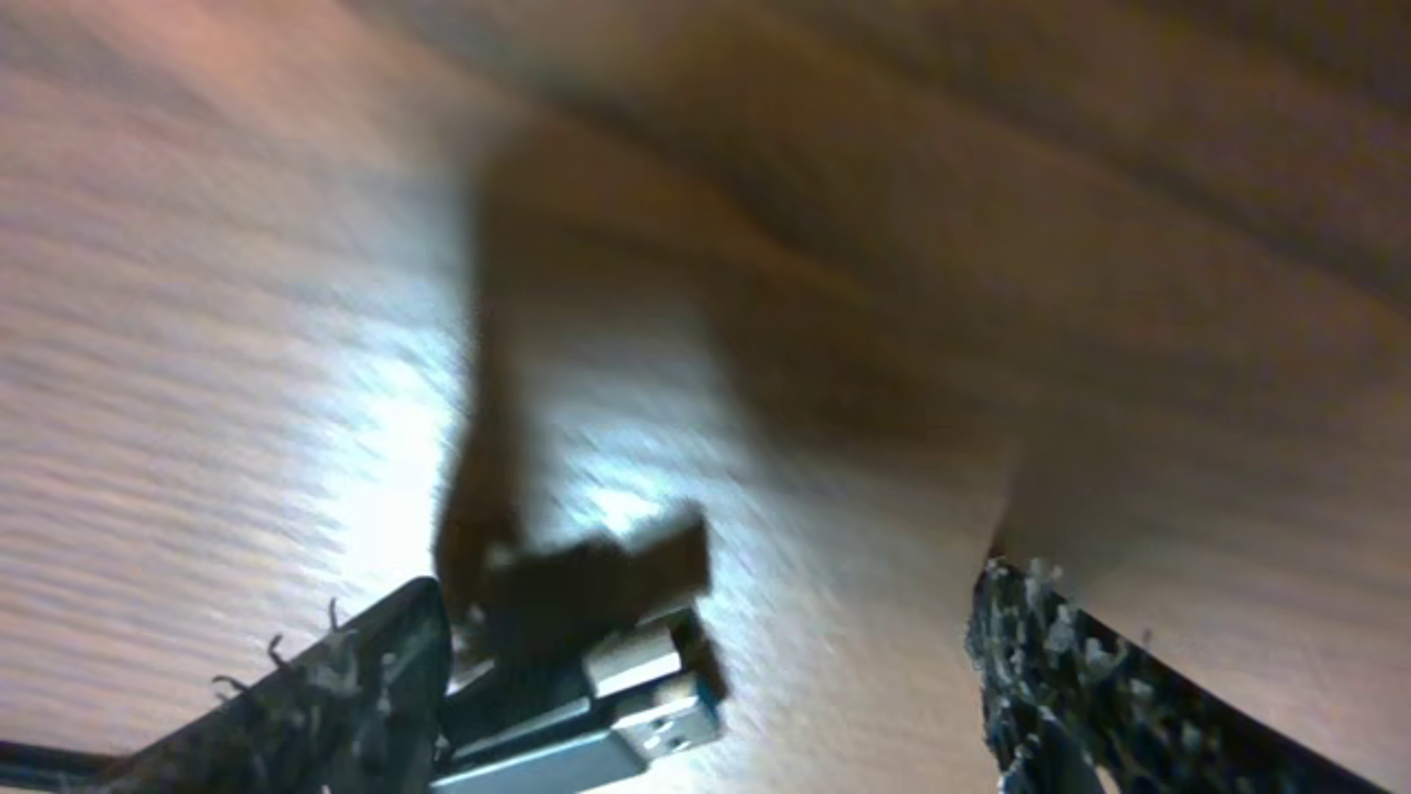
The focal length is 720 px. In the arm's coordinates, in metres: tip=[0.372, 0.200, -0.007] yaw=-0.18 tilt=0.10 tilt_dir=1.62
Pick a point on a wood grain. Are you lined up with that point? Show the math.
Wood grain: at (905, 274)
Going straight down, the gripper lands at: (698, 643)
Gap right in the picture ≈ 0.022 m
Gap up in the picture ≈ 0.050 m
Picture right, in the arm's axes = (cos(yaw), sin(yaw)) = (cos(-0.18), sin(-0.18)) = (0.984, -0.179)
Picture up, in the arm's axes = (-sin(yaw), cos(yaw)) = (0.179, 0.984)
Move = gap right × picture right + gap up × picture up = 0.022 × (0.984, -0.179) + 0.050 × (0.179, 0.984) = (0.031, 0.045) m
New position = tip + move = (0.372, 0.200) + (0.031, 0.045) = (0.403, 0.245) m
Length of the move = √(0.031² + 0.045²) = 0.055 m
Lined up (within 0.02 m)? 0.055 ≥ 0.02, so no
